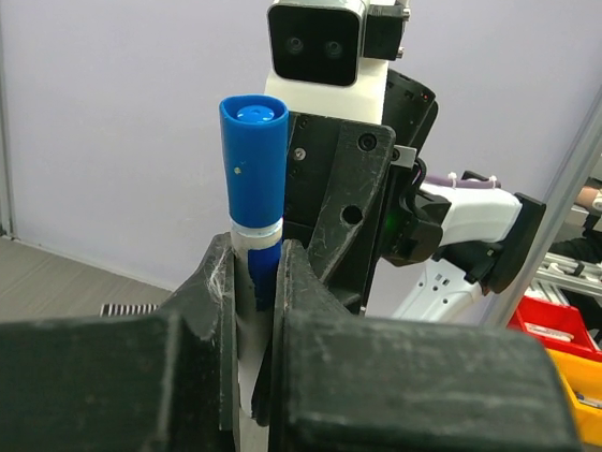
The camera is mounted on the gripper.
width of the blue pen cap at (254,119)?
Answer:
1.4 centimeters.
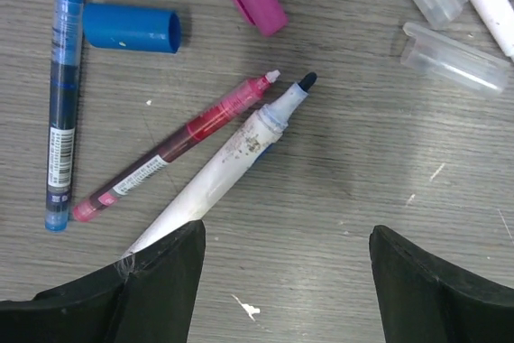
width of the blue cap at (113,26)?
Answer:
1.4 centimeters.
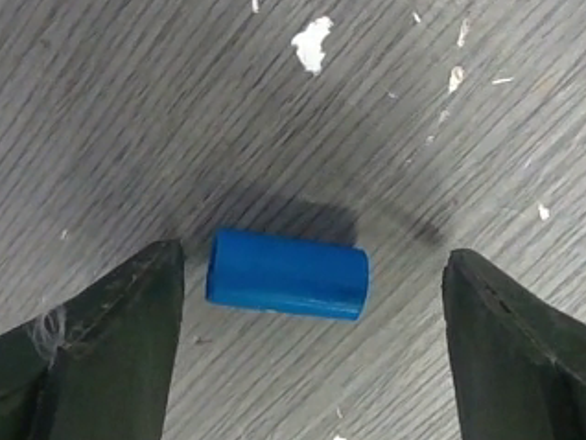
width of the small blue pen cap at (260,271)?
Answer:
1.4 centimeters.
